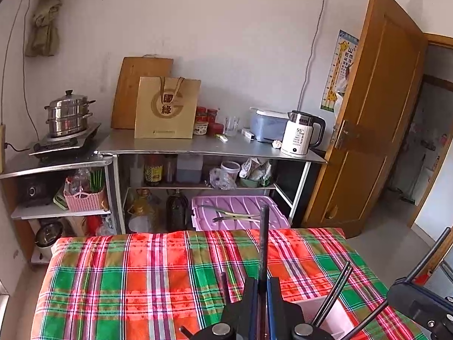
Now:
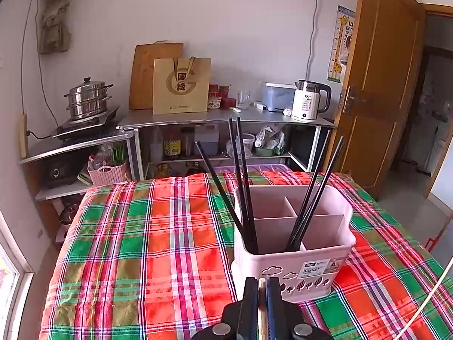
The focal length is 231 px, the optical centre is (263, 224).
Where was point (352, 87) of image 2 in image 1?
[347, 121]
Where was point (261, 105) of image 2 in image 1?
[249, 134]
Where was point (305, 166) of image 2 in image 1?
[290, 201]
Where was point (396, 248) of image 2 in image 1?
[387, 326]
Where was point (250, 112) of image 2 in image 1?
[238, 141]
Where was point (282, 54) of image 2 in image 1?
[276, 79]
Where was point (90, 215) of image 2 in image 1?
[61, 280]
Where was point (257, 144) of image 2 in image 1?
[242, 174]
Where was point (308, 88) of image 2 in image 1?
[301, 121]
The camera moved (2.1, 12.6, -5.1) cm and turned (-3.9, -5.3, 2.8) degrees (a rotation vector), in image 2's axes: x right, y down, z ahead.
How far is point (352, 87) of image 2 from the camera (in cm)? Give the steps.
In image 1: (347, 121)
Lens distortion: too large to triangulate
Estimated depth ≈ 114.0 cm
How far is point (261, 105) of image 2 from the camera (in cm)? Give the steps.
In image 1: (249, 134)
Lens distortion: too large to triangulate
Estimated depth ≈ 136.2 cm
